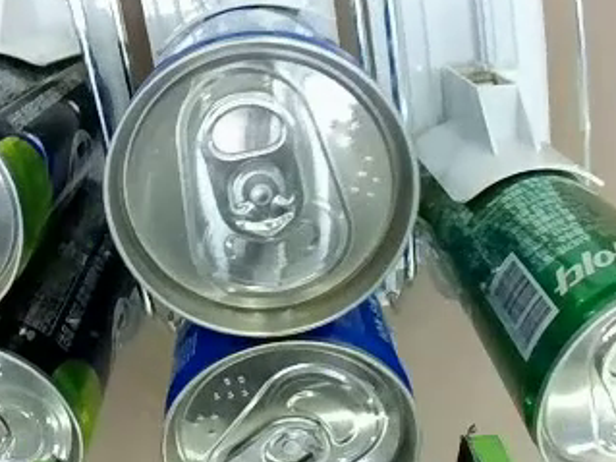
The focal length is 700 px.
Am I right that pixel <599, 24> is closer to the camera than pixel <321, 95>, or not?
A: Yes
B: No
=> B
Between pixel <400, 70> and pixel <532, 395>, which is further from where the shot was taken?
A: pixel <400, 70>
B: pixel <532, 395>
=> A
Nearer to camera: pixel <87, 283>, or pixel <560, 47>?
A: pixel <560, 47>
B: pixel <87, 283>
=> B
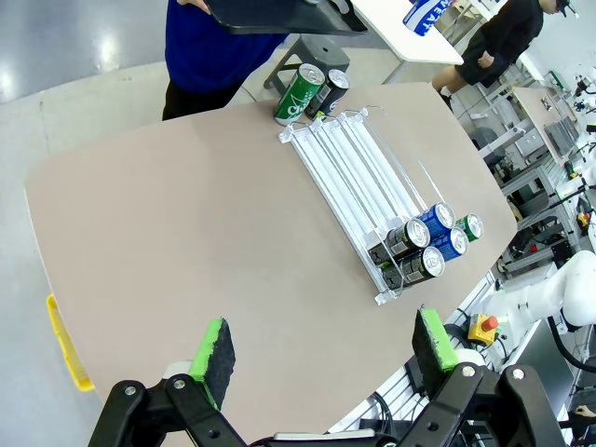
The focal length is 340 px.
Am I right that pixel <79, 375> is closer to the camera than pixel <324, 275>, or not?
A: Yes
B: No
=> B
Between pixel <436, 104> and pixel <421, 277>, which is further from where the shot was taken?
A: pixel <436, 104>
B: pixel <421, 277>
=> A
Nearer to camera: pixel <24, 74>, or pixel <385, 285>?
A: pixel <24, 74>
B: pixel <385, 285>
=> B
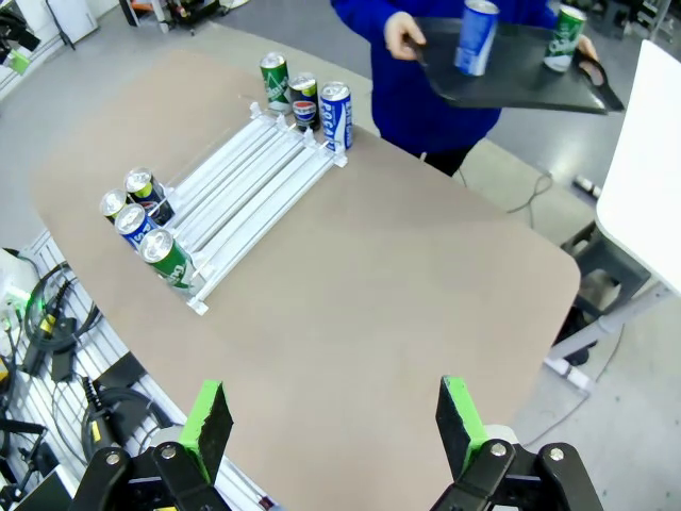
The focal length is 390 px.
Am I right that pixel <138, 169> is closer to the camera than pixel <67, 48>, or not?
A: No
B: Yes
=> B
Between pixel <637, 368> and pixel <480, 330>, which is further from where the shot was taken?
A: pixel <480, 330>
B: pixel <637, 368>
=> B
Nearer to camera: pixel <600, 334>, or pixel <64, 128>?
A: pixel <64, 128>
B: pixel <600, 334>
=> B
